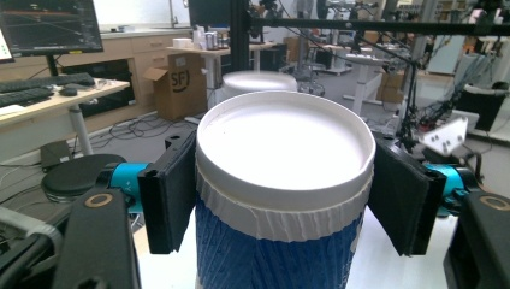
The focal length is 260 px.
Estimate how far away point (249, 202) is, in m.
0.073
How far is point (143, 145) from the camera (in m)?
2.196
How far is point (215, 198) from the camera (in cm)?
7.8
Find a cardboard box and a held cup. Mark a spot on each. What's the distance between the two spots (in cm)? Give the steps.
Cardboard box: pixel (175, 84), depth ~ 249.9 cm
Held cup: pixel (283, 199), depth ~ 7.0 cm
Offset across the image ~ 97.1 cm
Depth offset = 249.9 - 7.0 = 242.9 cm
Distance = sqrt(offset across the image**2 + depth offset**2) = sqrt(97.1**2 + 242.9**2) = 261.6 cm
